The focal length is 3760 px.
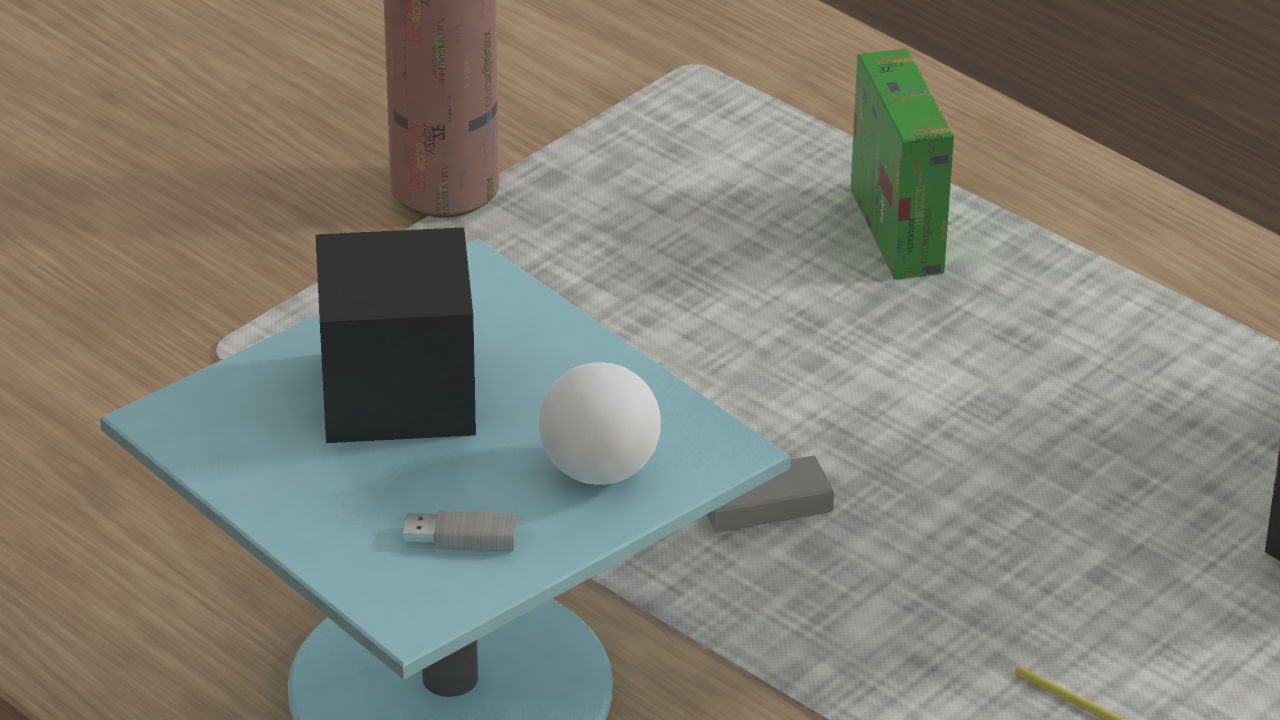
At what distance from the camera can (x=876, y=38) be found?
196.6 centimetres

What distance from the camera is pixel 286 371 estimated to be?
1.506m

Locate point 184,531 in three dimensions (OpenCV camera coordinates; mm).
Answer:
(-198, 75, 1636)

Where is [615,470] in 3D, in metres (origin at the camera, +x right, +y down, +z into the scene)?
(-0.009, 0.042, 1.428)

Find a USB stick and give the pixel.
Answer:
(463,529)

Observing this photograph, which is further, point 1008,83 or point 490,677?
point 1008,83

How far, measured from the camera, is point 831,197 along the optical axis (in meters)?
1.844

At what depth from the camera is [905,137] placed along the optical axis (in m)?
1.743

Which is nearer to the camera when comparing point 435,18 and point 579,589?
point 579,589

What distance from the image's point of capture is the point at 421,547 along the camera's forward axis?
1418 millimetres

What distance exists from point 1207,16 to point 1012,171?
1542mm

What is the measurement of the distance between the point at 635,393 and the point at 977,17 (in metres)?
1.978

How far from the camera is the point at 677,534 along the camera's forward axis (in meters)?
1.635

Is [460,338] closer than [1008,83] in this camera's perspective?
Yes

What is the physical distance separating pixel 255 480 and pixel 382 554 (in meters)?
0.068

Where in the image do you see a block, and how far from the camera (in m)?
[779,498], 1.634 m

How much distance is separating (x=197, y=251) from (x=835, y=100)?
0.341 meters

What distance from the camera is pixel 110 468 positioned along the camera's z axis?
5.483 ft

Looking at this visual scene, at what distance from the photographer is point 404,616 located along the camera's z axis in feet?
4.547
